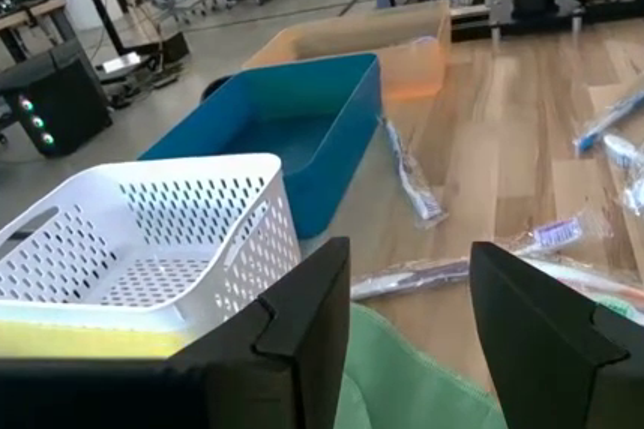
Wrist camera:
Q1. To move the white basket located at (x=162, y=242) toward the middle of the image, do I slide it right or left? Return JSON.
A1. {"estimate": "right"}

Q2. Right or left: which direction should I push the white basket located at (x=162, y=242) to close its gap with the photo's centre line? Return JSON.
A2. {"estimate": "right"}

